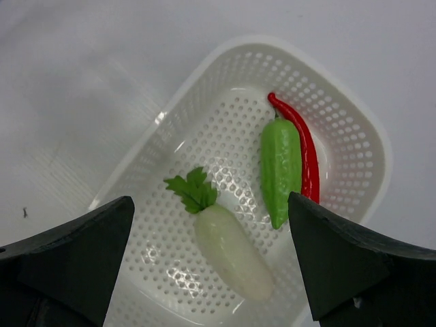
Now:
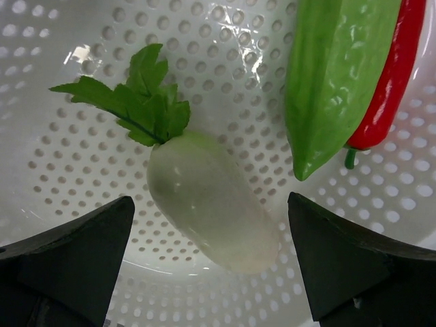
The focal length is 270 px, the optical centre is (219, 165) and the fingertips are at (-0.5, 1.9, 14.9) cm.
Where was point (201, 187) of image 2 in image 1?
[224, 230]
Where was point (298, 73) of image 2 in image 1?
[265, 175]
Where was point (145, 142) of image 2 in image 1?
[194, 210]
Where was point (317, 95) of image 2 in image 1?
[274, 182]
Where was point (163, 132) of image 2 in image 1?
[204, 203]
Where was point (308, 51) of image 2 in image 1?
[265, 167]
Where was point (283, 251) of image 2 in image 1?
[276, 288]
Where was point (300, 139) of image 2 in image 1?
[271, 205]
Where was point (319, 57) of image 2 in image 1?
[271, 167]
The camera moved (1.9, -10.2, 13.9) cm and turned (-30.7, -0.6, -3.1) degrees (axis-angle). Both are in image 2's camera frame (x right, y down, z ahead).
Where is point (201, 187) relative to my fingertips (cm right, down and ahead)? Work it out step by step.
Match in image 1: (224, 230)
Lens distortion: small
With the camera's turn undone = (224, 230) rotated by (30.7, 0.6, 3.1) degrees = (227, 82)
Parallax in y = 82 − 187 = -105 px
Pixels from centre = 82 − 165 = -83 px
Depth = (focal length × move down − pixels from centre × move ahead) / parallax = (270 × (-10.2) − (-83) × 13.9) / (-105) = (-2754 − (-1153.7)) / (-105) = -1600.3 / (-105) = 15.2 cm
Right of the camera = (x − centre x) × depth / focal length = (201 − 219) × 15.2 / 270 = -1.0 cm
Down from the camera = (y − centre y) × depth / focal length = (187 − 165) × 15.2 / 270 = 1.2 cm
From the fingertips = (right, down, depth) − fingertips = (-1.0, 1.2, 15.2) − (-0.5, 1.9, 14.9) = (-0.5, -0.7, 0.3) cm
Is that point where the fingertips would close? maybe
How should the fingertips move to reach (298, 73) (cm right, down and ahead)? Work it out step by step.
Match in image 1: (265, 175)
Lens distortion: small
With the camera's turn undone = (265, 175) rotated by (30.7, 0.6, 3.1) degrees = (278, 21)
Parallax in y = 21 − 73 = -52 px
Pixels from centre = 21 − 165 = -144 px
Depth = (focal length × move down − pixels from centre × move ahead) / parallax = (270 × (-10.2) − (-144) × 13.9) / (-52) = (-2754 − (-2001.6)) / (-52) = -752.4 / (-52) = 14.5 cm
Right of the camera = (x − centre x) × depth / focal length = (298 − 219) × 14.5 / 270 = 4.2 cm
Down from the camera = (y − centre y) × depth / focal length = (73 − 165) × 14.5 / 270 = -4.9 cm
From the fingertips = (right, down, depth) − fingertips = (4.2, -4.9, 14.5) − (-0.5, 1.9, 14.9) = (4.7, -6.8, -0.4) cm
Is that point where the fingertips would close? no
